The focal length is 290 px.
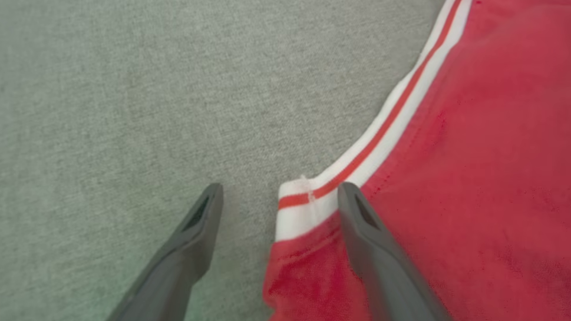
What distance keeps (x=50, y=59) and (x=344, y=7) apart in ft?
0.557

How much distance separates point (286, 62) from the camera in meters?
0.156

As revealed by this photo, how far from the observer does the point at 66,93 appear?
5.61 inches

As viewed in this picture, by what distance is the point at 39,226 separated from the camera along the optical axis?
0.369ft

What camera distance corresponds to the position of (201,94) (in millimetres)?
145

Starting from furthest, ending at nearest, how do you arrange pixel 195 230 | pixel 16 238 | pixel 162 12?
1. pixel 162 12
2. pixel 16 238
3. pixel 195 230

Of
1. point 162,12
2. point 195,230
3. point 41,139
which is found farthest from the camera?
point 162,12

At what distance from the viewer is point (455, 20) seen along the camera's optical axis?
170mm

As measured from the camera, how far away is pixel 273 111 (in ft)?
0.451

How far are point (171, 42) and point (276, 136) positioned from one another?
87 millimetres

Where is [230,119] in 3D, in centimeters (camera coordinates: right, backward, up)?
(-2.7, -13.9, 2.0)

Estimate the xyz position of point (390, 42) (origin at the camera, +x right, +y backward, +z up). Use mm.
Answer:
(59, -165, 66)

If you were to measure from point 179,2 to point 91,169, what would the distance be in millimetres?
114

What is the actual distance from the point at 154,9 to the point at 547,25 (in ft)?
0.736

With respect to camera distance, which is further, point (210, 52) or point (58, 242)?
point (210, 52)

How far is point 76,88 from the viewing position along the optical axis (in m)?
0.144

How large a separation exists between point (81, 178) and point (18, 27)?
11.7 cm

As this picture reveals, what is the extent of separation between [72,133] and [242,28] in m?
0.105

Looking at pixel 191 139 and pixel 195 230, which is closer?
pixel 195 230

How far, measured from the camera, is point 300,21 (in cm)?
17.1

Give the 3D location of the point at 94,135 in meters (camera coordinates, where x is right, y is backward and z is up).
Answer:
(-0.091, -0.133, 0.012)

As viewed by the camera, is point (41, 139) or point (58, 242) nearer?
point (58, 242)

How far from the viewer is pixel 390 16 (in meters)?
0.176
